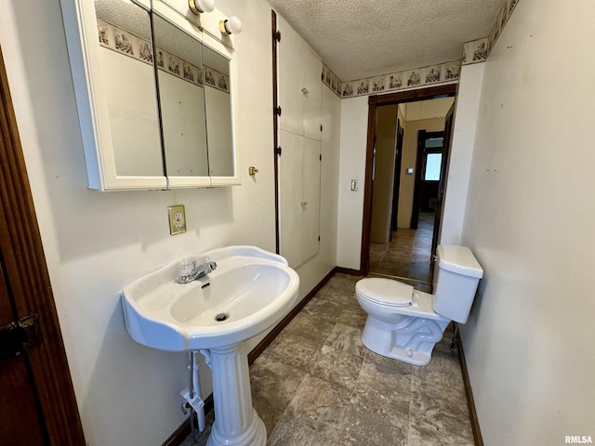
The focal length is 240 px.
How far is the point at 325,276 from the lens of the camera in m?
2.90

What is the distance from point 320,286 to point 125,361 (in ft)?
6.76

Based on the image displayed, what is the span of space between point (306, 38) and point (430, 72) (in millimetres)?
1300

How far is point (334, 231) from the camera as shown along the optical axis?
3.01 m

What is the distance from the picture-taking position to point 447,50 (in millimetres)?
2041

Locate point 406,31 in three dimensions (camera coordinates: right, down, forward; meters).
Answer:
(0.78, -1.38, 1.75)

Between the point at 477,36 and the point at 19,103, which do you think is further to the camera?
the point at 477,36

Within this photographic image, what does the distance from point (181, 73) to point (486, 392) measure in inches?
77.1

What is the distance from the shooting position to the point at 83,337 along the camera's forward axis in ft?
2.65

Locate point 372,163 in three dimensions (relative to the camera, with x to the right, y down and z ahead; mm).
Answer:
(861, -690, 2812)

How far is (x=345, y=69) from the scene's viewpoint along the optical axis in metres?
2.44

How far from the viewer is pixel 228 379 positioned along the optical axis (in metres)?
1.02

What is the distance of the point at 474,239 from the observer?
1.65 metres

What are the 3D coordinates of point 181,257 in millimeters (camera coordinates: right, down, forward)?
(-518, 156, 1095)

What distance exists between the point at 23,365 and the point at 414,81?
318 centimetres

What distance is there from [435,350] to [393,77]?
255cm

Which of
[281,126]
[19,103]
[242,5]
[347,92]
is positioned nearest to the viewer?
[19,103]

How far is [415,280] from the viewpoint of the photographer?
9.96 ft

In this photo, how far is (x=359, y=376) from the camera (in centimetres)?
158

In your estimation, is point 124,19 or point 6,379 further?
point 124,19

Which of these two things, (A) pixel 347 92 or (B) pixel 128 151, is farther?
(A) pixel 347 92

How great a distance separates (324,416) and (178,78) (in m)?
1.79

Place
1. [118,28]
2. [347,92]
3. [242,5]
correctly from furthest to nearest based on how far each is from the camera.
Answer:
[347,92], [242,5], [118,28]
